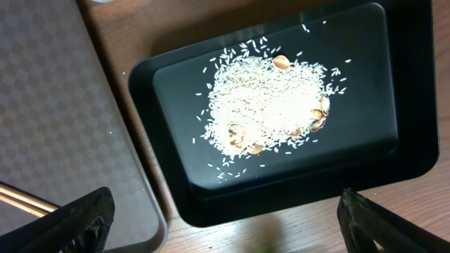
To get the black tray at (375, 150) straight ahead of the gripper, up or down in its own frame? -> down
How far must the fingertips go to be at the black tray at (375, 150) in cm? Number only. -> 24.2
